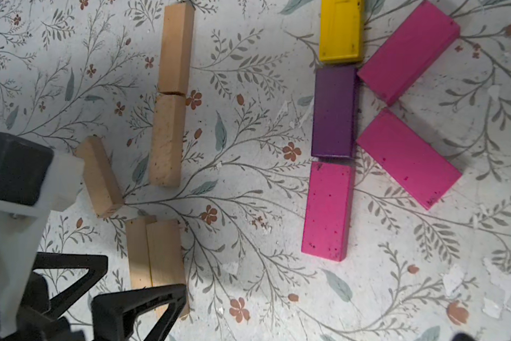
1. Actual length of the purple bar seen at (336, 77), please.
0.060 metres.
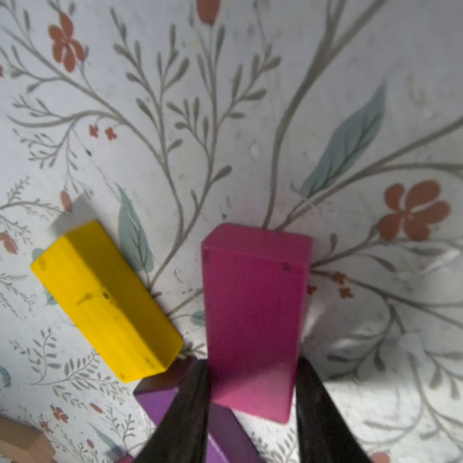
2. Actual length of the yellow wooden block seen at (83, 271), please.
0.058 metres.
